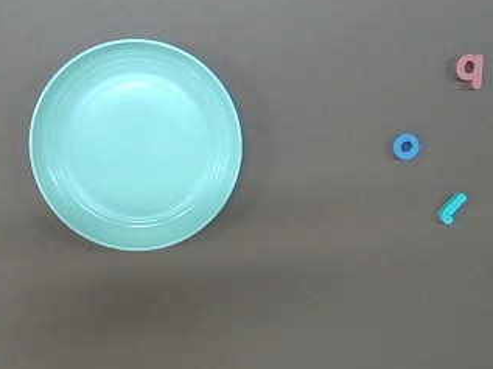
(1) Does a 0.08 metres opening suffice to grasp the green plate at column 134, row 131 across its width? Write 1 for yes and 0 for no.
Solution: 0
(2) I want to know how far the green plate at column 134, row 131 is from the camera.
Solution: ~57.7 centimetres
